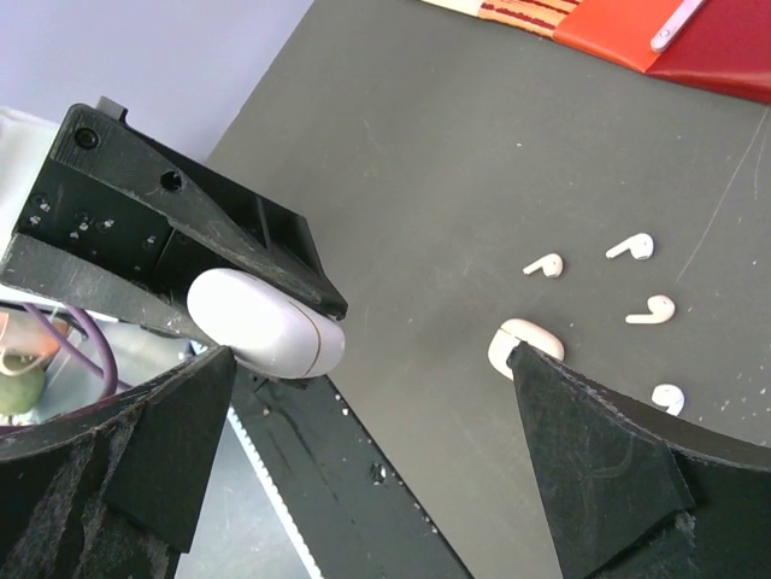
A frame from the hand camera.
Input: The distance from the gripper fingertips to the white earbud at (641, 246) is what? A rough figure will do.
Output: ~0.27 metres.
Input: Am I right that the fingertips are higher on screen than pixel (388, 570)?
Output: Yes.
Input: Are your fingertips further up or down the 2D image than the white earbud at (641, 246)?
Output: Down.
